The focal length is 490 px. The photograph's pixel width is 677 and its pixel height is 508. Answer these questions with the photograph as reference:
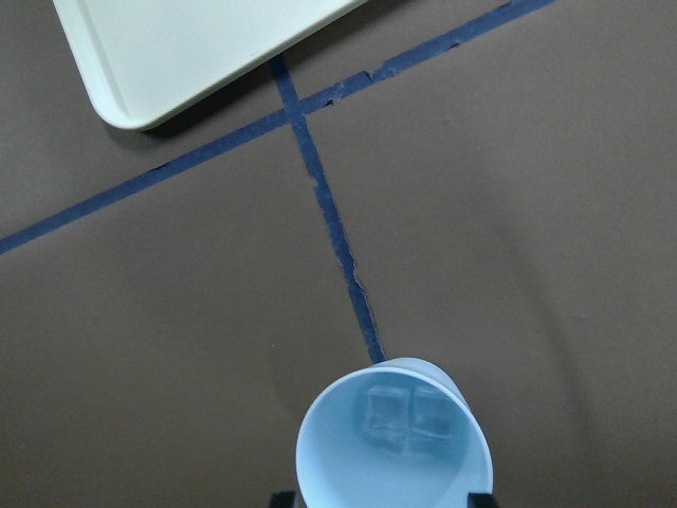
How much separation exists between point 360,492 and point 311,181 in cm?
16.8

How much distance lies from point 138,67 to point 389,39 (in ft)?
0.540

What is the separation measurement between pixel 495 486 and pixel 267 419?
5.24 inches

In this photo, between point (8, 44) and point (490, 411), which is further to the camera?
point (8, 44)

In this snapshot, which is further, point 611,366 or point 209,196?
point 209,196

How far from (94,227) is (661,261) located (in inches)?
13.19

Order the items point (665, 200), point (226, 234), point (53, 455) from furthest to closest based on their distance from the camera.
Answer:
point (53, 455)
point (226, 234)
point (665, 200)

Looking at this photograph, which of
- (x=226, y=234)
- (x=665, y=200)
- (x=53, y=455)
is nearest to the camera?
(x=665, y=200)

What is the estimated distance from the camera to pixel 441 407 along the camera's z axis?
0.251 meters

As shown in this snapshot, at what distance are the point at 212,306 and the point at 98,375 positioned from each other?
0.095 m

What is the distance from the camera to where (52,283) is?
0.332m

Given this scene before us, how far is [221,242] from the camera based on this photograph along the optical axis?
0.302m

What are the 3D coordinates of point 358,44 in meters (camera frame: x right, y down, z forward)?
(0.011, -0.121, 0.284)

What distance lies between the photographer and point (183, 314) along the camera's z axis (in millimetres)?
308

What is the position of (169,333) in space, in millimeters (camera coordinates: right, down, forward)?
(-107, 52, 310)

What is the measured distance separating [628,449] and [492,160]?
0.163 m

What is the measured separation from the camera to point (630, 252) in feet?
0.810

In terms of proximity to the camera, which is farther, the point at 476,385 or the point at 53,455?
the point at 53,455

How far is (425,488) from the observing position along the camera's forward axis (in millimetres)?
236

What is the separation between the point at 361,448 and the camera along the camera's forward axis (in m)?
0.250

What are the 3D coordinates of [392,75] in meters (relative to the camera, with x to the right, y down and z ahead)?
(0.031, -0.101, 0.278)

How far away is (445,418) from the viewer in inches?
9.84

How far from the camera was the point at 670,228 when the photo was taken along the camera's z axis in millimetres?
243
